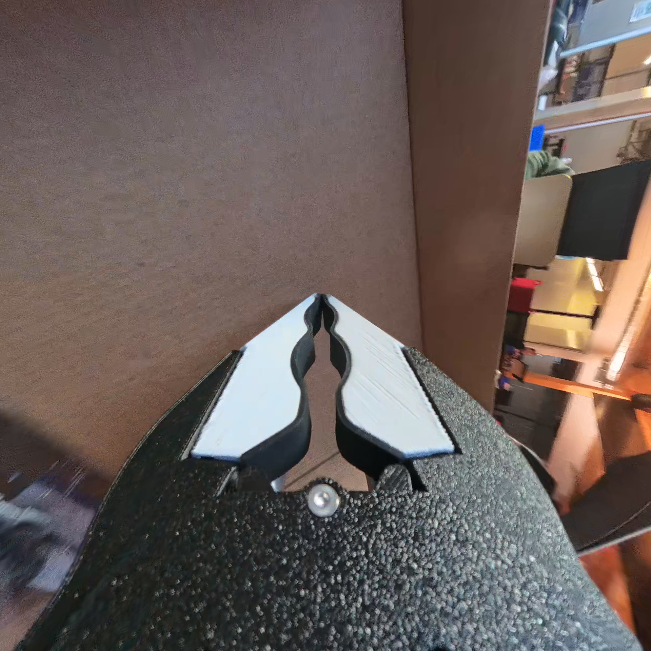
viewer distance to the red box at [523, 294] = 3396 mm
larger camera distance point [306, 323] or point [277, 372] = Point [306, 323]
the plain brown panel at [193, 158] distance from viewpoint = 112 mm
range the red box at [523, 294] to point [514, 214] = 4022 mm
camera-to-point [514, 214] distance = 152 mm
